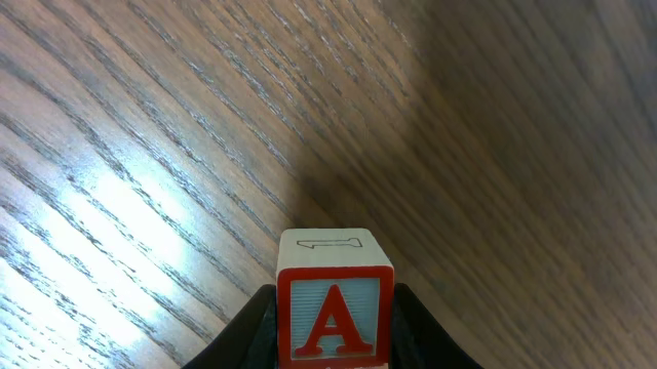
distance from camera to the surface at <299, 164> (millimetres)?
109
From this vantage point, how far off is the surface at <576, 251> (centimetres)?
13.1
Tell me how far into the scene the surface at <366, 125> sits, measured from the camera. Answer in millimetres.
110
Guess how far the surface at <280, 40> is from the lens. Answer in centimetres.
10.1
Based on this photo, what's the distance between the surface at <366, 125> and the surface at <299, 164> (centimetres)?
2.6
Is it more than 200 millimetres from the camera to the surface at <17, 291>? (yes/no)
no
